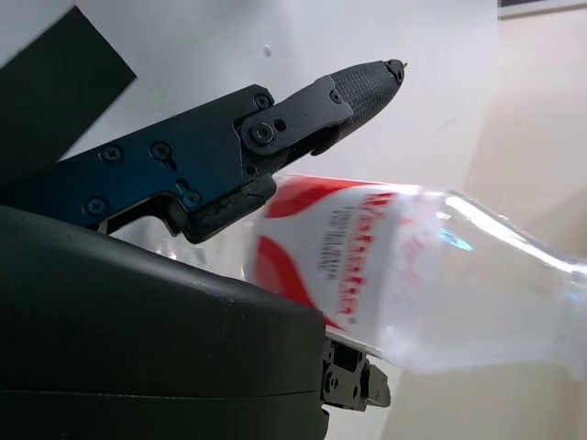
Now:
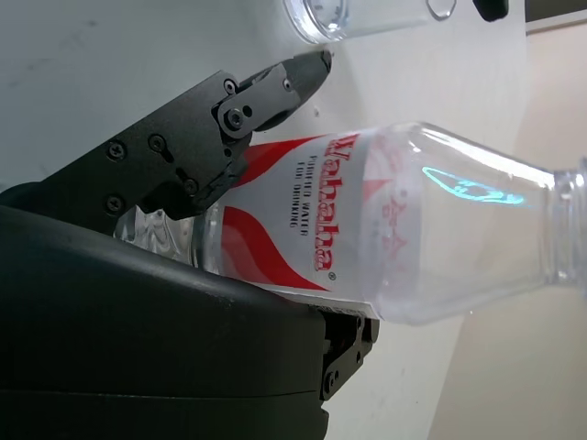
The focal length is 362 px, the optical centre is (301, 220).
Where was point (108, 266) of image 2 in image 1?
on the gripper
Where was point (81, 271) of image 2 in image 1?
on the gripper
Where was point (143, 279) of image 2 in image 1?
on the gripper
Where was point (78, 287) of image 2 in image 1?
on the gripper
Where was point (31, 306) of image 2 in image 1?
on the gripper
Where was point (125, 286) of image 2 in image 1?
on the gripper
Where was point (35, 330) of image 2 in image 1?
on the gripper
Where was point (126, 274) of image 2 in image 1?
on the gripper
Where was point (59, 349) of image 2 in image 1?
on the gripper
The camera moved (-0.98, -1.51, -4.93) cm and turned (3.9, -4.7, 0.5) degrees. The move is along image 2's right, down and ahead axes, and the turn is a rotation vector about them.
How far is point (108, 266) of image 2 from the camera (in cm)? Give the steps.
Same point in image 1: it moves with the camera, so can't triangulate
Estimated depth ≈ 5.2 cm
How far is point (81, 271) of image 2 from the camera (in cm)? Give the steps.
Same point in image 1: it moves with the camera, so can't triangulate
Estimated depth ≈ 5.0 cm
